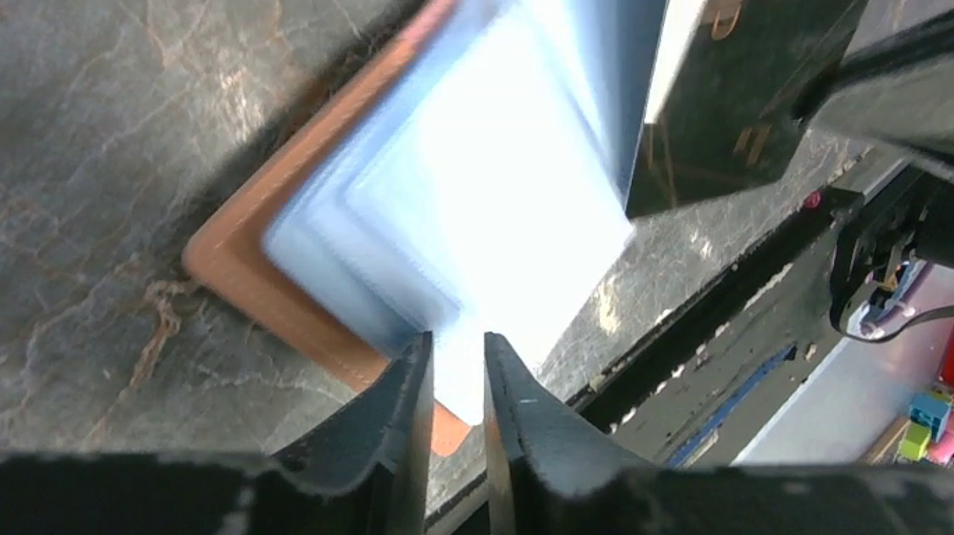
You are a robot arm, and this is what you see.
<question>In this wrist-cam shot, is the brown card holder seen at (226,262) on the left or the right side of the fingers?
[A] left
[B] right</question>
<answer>[A] left</answer>
